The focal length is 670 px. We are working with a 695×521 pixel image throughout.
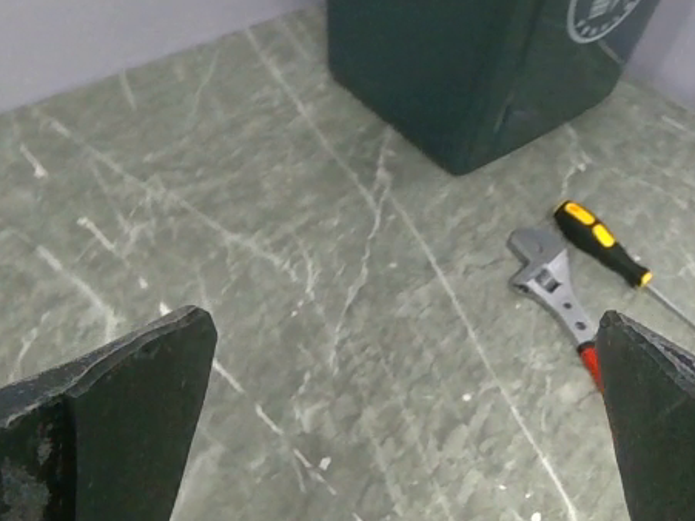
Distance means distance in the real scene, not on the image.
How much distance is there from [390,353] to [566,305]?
0.494 ft

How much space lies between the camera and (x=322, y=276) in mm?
542

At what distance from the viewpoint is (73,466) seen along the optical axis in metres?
0.097

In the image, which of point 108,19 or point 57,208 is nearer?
point 57,208

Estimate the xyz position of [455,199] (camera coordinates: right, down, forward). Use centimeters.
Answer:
(10.1, -5.6, 60.9)

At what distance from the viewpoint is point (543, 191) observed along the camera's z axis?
24.52 inches

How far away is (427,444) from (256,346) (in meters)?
0.143

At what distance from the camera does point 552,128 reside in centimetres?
66.9

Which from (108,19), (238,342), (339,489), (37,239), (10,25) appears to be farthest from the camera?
(108,19)

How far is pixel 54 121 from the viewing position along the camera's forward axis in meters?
0.640

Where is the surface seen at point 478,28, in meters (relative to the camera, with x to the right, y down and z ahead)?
(0.102, -0.179, 0.500)

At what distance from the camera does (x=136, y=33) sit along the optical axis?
0.684 metres

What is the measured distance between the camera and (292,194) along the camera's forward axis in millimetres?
600

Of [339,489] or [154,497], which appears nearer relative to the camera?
[154,497]

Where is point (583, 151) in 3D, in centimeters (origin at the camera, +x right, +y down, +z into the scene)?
(24.6, -11.3, 66.6)

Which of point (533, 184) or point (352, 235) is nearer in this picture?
point (352, 235)

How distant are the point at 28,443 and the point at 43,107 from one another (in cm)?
63.6

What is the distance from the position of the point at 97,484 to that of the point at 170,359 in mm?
30

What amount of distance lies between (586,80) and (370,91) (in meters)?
0.216

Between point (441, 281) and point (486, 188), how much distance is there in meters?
0.125

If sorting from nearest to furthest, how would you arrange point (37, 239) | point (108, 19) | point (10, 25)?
point (37, 239) < point (10, 25) < point (108, 19)

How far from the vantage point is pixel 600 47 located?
0.595 metres

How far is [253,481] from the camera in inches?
17.08
